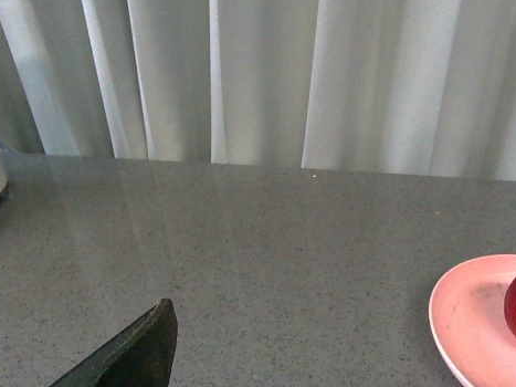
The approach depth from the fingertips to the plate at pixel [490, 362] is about 197 millimetres.
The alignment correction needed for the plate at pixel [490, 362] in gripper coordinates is 151 millimetres to the right and 228 millimetres down.
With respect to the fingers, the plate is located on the right.
